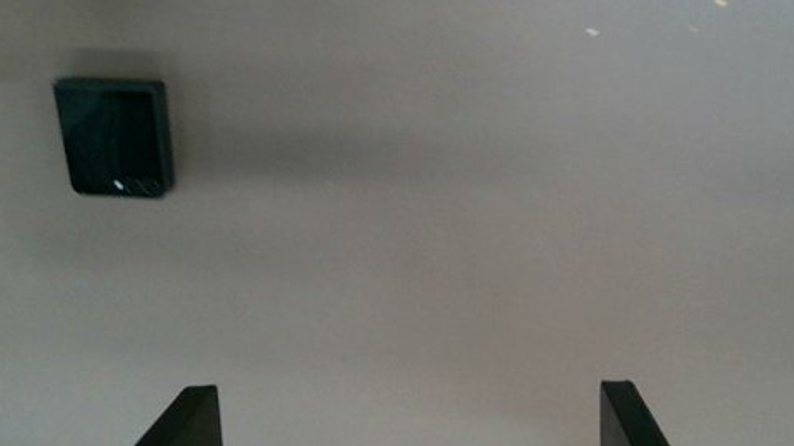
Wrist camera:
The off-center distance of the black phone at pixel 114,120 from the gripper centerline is 0.217 meters to the left.
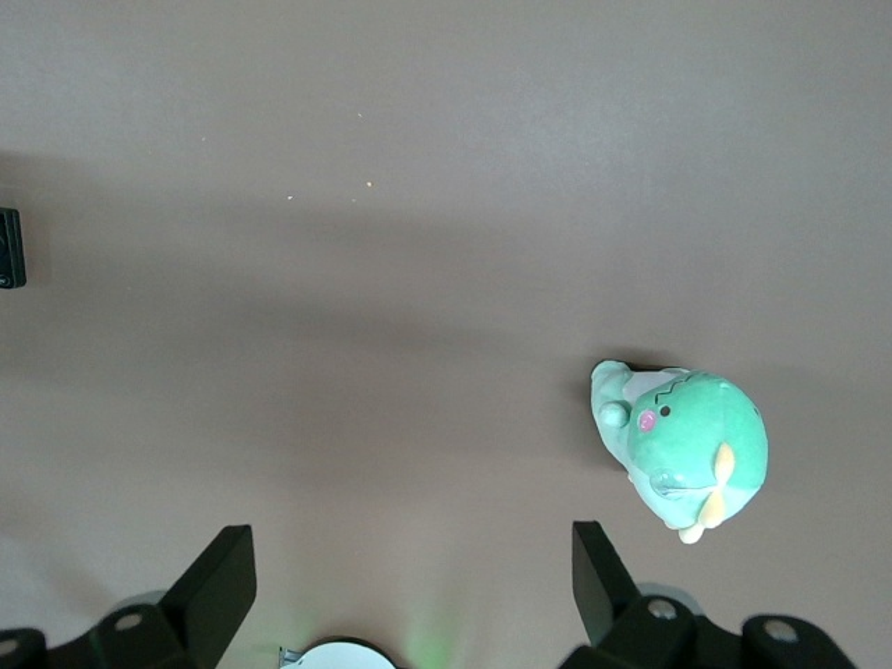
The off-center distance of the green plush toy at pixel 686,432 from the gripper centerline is 0.187 meters to the right.
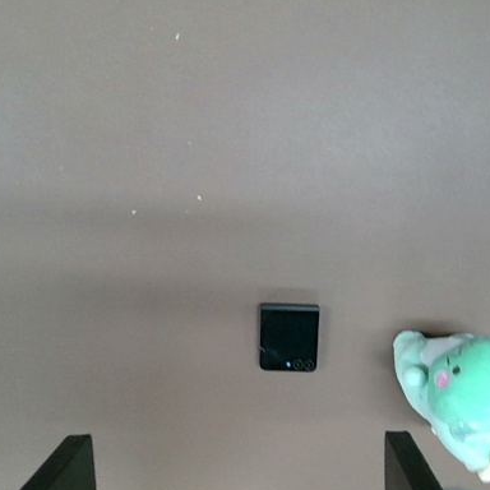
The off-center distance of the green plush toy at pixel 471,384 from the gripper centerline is 0.193 meters to the right.
